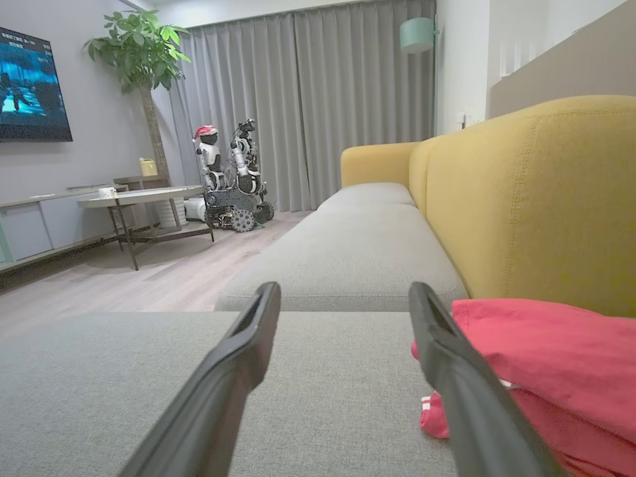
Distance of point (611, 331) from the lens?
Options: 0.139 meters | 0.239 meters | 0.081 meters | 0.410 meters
0.239 meters
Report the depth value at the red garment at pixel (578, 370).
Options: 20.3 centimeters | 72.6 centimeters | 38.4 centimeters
20.3 centimeters
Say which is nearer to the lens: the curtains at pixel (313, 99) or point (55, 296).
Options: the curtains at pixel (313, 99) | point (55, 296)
point (55, 296)
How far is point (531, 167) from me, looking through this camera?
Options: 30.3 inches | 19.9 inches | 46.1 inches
19.9 inches
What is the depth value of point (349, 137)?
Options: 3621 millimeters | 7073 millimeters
3621 millimeters
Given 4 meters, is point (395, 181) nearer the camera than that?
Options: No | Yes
Yes
